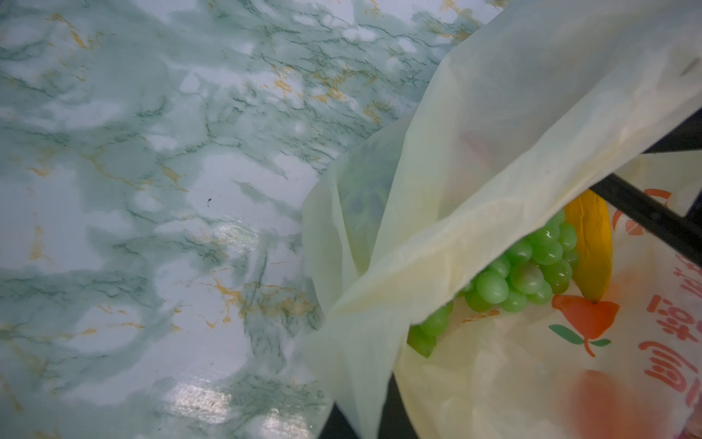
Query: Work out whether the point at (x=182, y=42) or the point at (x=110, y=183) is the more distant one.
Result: the point at (x=182, y=42)
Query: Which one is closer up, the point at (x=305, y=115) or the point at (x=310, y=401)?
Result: the point at (x=310, y=401)
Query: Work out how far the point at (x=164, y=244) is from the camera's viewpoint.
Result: 150 mm
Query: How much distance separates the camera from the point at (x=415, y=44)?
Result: 229 mm
